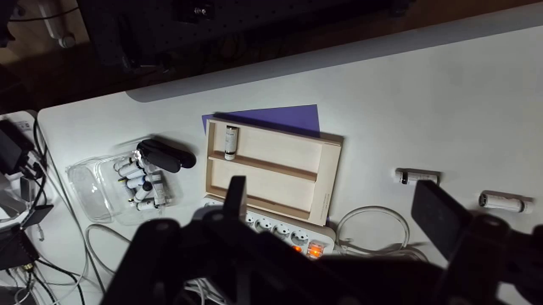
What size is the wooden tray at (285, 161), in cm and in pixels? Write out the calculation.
Real span ~ 28.3 cm
Edges: (207, 159), (333, 184)
Span in the image = sqrt((333 - 207)**2 + (184 - 159)**2) = 128 px
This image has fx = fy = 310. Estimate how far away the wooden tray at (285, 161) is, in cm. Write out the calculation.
Distance from the camera = focal length * real span / span in the image = 310 * 28.3 / 128 = 68.5 cm
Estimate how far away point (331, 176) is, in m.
0.634
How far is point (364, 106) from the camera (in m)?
0.590
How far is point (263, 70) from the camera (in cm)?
62.8
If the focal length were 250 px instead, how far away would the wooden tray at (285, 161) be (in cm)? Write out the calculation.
Distance from the camera = focal length * real span / span in the image = 250 * 28.3 / 128 = 55.3 cm
